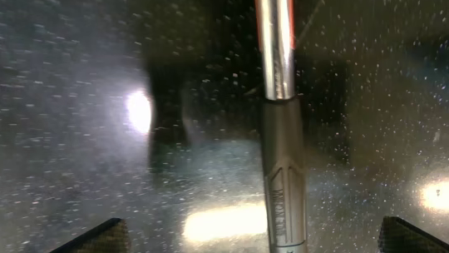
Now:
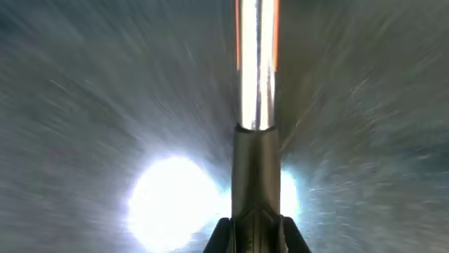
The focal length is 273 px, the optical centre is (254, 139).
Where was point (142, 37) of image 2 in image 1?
out of view
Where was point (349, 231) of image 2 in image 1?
[390, 192]
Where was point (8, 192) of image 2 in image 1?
out of view
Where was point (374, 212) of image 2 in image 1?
[438, 163]
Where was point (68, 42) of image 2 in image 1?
out of view
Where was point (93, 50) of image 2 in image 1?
out of view
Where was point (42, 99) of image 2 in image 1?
out of view
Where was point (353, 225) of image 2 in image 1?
[399, 183]
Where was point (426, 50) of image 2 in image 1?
out of view
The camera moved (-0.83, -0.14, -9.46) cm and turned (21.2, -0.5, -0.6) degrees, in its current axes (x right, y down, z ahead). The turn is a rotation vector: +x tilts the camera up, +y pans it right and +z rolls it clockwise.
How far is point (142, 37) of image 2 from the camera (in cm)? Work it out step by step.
In image 1: out of view, so can't triangulate
Estimated depth: about 18.4 cm
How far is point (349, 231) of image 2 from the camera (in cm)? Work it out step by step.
In image 1: (390, 192)
Lens distortion: small
Without the rotation = (390, 192) rotated by (-21.2, 0.5, 0.6) degrees = (414, 313)
Parallax in y = 313 - 231 = 82 px
Pixels from centre = 313 - 139 = 174 px
Depth = (focal length * move down - pixels from centre * move ahead) / parallax = (273 * (-0.14) - 174 * (-9.46)) / 82 = (-38.22 - (-1646.04)) / 82 = 1607.82 / 82 = 19.6 cm
